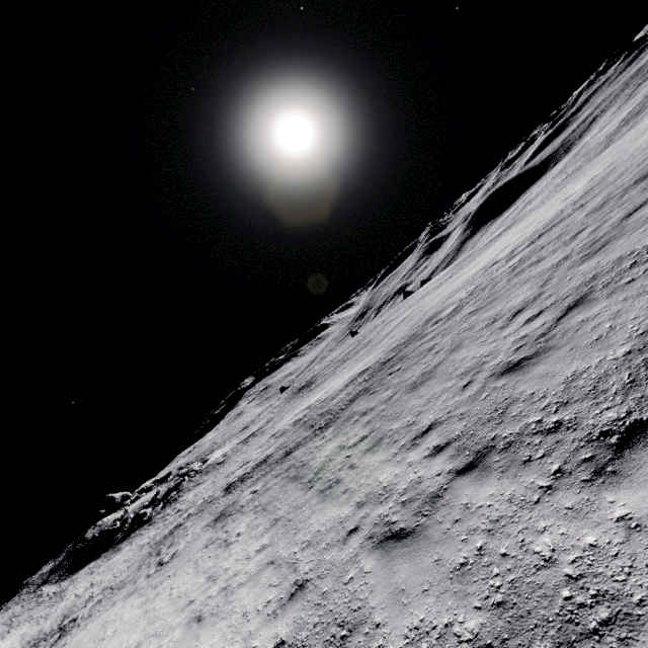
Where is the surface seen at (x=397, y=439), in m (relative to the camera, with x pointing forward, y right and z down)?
(8.25, 1.87, 2.95)

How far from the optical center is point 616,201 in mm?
9914

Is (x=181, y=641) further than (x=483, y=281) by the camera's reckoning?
No

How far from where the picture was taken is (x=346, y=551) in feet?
19.1

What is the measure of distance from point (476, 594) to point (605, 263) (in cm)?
730

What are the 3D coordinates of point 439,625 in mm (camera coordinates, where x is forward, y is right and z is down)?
(3449, 1234, 3207)

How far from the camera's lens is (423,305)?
24516 millimetres

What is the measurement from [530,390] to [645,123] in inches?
906

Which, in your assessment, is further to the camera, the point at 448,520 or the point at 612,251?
the point at 612,251

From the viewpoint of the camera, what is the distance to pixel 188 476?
132 ft

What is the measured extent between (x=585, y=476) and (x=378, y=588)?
308cm

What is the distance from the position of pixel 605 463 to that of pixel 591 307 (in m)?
3.79

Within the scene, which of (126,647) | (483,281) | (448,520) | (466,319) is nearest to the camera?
(448,520)

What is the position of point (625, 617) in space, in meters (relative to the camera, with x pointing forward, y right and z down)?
(2.44, 2.27, 2.21)

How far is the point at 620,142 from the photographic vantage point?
65.8 feet

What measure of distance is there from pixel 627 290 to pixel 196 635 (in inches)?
429

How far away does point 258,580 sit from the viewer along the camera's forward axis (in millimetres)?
7316

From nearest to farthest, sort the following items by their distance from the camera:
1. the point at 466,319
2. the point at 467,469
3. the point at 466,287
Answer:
the point at 467,469 < the point at 466,319 < the point at 466,287

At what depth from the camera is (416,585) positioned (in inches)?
161

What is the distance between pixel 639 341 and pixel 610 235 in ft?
17.3

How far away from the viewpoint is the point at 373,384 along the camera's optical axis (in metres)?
15.4

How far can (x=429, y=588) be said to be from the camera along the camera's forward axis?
3904 mm
